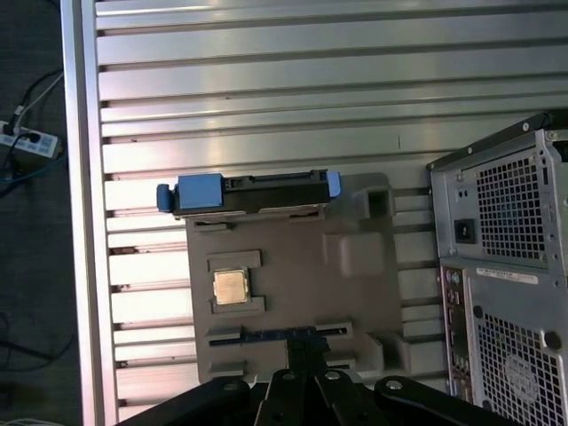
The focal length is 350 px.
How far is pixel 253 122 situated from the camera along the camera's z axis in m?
0.382

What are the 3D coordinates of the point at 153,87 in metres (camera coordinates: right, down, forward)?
(-0.141, -0.143, 0.381)

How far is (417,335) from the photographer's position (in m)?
0.377

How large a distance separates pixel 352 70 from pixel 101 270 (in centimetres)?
34.7

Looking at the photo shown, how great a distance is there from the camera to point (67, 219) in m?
1.195

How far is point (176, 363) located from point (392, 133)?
340mm

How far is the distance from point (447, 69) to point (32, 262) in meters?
1.342

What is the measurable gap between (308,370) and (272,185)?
126mm

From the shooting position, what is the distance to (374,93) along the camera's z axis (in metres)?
0.386

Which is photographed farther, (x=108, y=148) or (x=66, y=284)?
(x=66, y=284)

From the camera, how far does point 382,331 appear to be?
37.0cm

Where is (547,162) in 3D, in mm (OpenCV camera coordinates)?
(164, -34, 216)

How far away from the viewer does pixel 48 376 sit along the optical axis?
1175 mm

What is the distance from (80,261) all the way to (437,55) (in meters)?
0.450

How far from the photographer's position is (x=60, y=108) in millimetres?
1219

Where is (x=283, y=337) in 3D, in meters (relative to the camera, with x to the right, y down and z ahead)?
(0.001, 0.119, 0.349)

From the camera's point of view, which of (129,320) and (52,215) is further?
(52,215)

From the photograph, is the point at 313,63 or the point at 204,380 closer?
the point at 204,380

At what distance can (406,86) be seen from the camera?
38.8cm

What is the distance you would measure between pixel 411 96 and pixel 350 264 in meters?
0.247

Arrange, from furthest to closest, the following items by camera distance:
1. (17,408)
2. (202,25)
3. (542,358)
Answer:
(17,408) > (202,25) > (542,358)

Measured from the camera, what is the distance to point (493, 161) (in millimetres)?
290

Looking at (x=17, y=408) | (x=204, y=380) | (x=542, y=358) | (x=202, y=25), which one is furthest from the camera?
(x=17, y=408)
